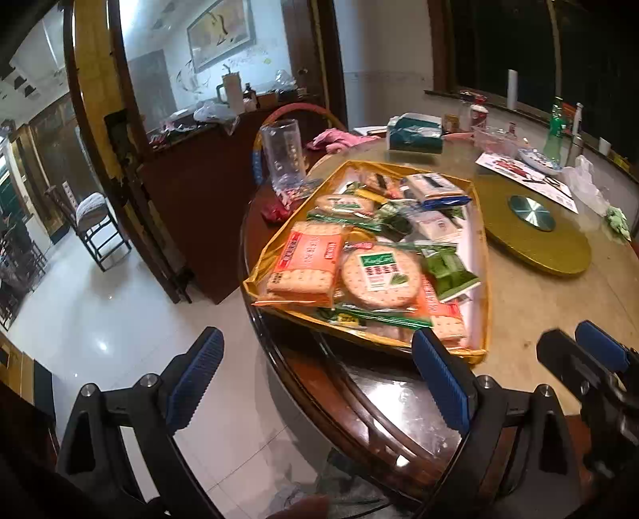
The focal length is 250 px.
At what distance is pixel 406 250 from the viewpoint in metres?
0.234

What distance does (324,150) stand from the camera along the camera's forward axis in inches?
26.85

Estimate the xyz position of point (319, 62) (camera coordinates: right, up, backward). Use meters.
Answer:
(0.005, 1.339, -1.273)

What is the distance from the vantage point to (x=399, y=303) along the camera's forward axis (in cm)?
18.9

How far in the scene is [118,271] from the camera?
1574 mm

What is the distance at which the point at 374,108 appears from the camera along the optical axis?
1.648m

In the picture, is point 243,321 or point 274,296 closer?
point 274,296

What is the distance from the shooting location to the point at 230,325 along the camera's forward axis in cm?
115.4

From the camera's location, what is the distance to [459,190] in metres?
0.265

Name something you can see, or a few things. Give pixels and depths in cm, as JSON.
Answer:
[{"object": "gold tray", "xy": [482, 272], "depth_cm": 21.1}]

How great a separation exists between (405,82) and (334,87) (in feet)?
1.742

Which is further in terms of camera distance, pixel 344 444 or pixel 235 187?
pixel 235 187

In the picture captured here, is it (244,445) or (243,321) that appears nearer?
(244,445)

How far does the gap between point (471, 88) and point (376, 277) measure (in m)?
1.811

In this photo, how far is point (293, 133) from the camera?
0.453 meters

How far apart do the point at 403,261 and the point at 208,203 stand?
1140 mm

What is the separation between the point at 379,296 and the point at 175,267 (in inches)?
50.15

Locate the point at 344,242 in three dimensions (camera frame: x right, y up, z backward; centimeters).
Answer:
(2.4, 1.7, -24.0)
